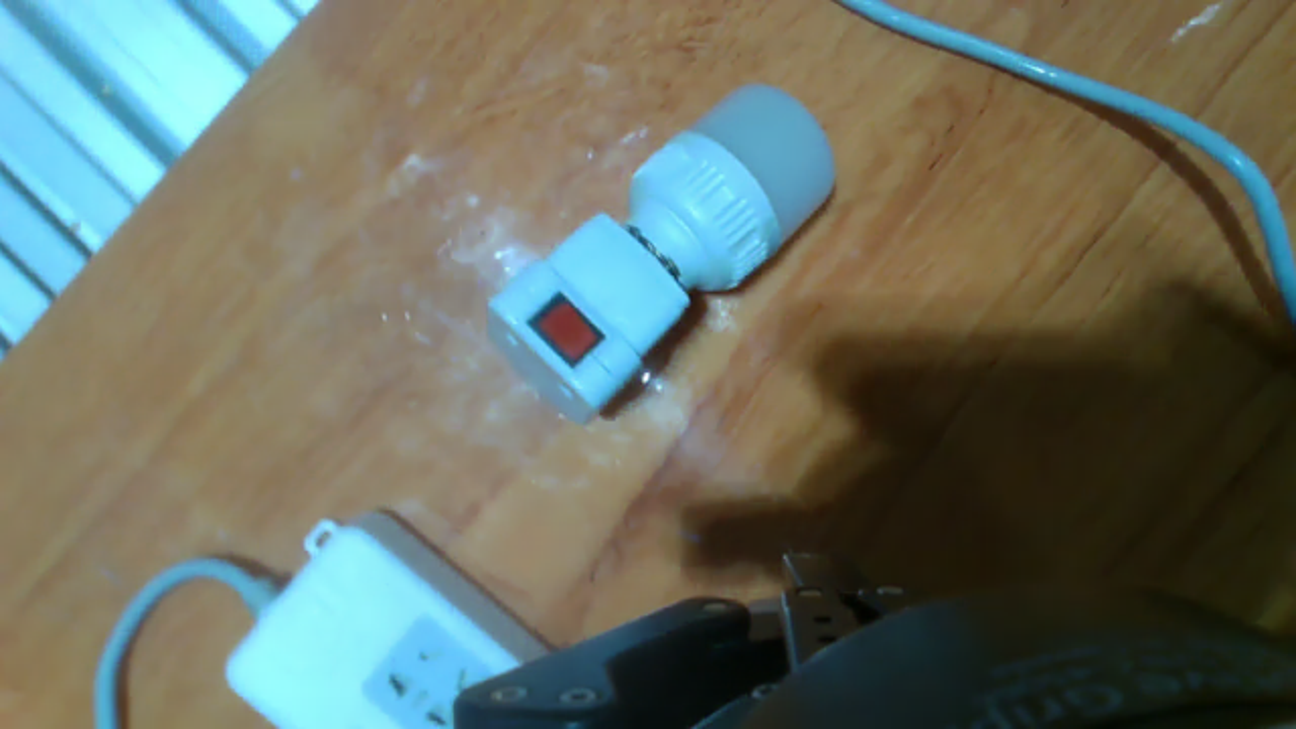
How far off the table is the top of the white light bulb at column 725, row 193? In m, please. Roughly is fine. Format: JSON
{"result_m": 0.08}
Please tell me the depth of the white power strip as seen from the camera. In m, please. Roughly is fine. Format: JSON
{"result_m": 0.30}
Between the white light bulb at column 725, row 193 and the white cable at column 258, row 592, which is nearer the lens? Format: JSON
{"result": "white light bulb"}
